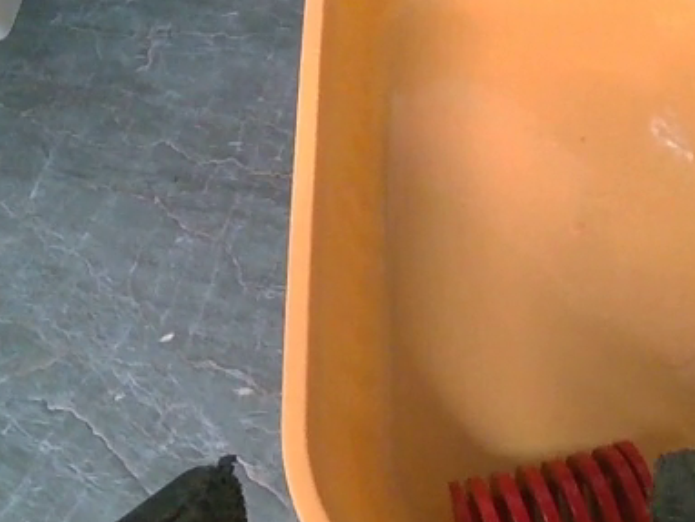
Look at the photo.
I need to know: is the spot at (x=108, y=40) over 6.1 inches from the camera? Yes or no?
Yes
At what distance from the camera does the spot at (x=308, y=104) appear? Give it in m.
Along the camera's viewing axis, the spot at (x=308, y=104) is 0.190 metres out.
